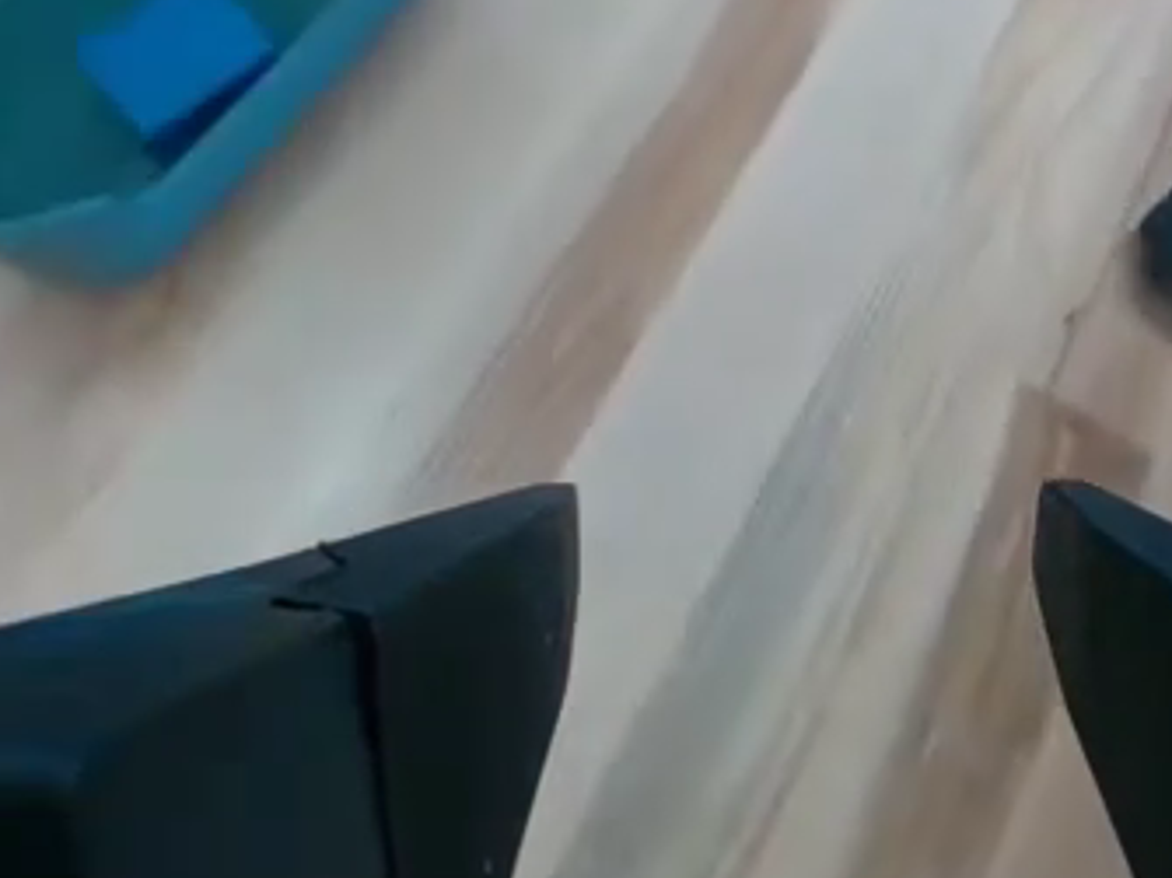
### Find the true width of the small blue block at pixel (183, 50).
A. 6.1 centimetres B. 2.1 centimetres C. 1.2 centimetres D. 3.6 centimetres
D

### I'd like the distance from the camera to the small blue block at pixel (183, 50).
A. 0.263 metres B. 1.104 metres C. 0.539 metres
A

